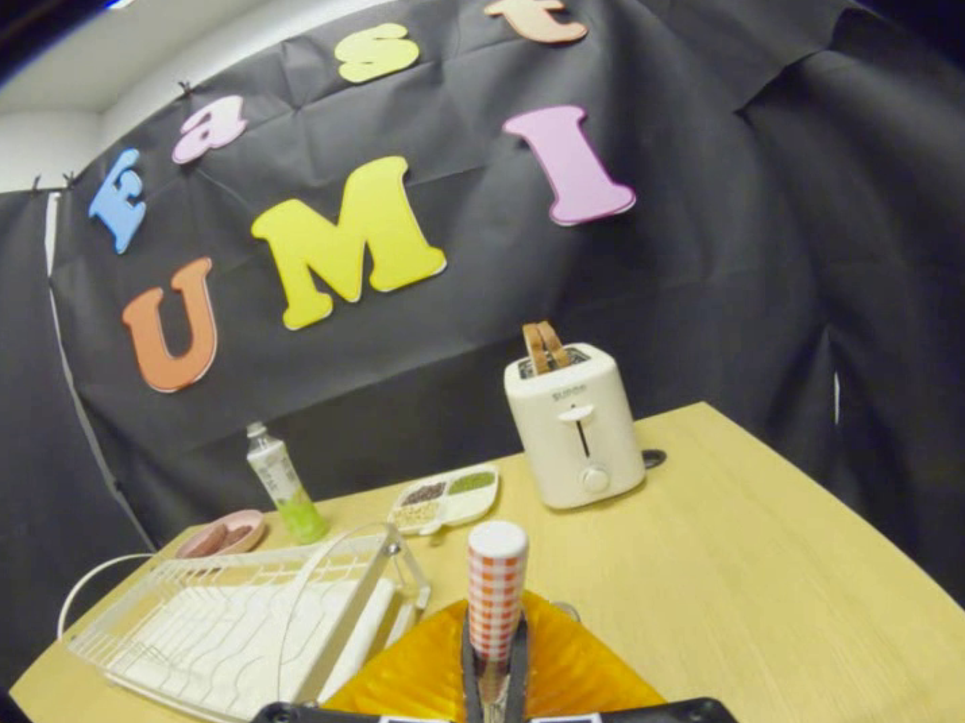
If a caption for this image read 'the bottle at column 271, row 461 is on the right, the white toaster is on the left', would the caption contain an error?
yes
Does moving the bottle at column 271, row 461 leftward, as the camera sees it, eat into the gap between it and the white toaster?
no
Compared with the spot now at the image centre, does the dish rack at column 230, row 634 slip out of the picture earlier or later when the camera turns right?
earlier
Which half of the photo would you search to find the part of the dish rack at column 230, row 634, right or left?
left
